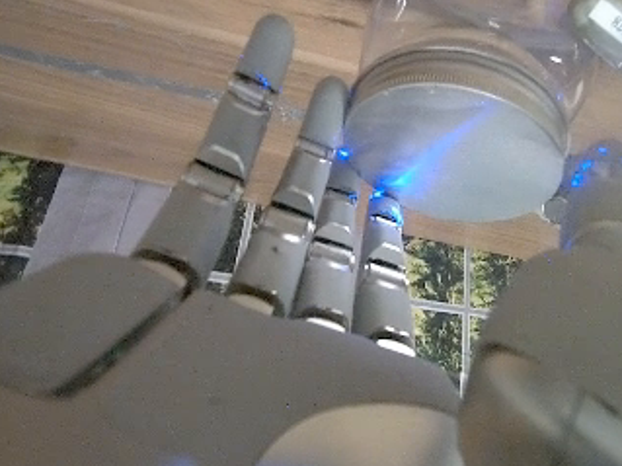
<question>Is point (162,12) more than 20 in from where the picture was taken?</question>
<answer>No.</answer>
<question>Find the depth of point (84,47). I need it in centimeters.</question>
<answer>About 35.6 cm.</answer>
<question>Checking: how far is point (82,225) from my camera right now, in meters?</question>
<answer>That's 0.674 m.</answer>
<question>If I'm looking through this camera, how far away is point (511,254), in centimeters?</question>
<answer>Estimated at 55.3 cm.</answer>
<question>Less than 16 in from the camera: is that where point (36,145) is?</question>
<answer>No.</answer>
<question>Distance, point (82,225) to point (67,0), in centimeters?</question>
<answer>The distance is about 41.0 cm.</answer>
